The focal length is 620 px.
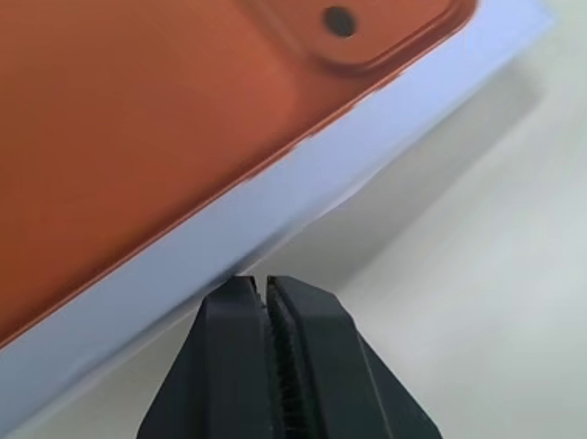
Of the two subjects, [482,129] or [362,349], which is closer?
[362,349]

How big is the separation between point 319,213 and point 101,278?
1.38 inches

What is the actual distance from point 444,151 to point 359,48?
0.03m

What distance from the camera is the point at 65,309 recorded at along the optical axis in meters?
0.08

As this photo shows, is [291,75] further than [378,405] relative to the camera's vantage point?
Yes

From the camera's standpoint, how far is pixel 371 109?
4.02 inches

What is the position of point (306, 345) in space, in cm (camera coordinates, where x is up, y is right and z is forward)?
(-1.5, 0.1, 7.1)

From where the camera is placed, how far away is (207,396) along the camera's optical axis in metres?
0.06

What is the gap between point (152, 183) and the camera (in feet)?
0.32

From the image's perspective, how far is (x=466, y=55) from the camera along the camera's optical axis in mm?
111

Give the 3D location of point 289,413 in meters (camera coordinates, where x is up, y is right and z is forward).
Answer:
(-0.022, 0.000, 0.069)

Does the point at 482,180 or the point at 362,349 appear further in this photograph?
the point at 482,180

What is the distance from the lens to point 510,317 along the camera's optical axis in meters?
0.13

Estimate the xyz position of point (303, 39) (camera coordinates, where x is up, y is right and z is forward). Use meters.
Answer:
(0.031, 0.001, 0.110)

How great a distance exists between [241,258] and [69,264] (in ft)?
0.09

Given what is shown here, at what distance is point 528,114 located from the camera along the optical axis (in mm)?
138

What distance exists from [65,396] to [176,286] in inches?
0.84

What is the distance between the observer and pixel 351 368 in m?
0.07

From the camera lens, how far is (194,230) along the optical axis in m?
0.09

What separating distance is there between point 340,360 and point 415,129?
1.91 inches
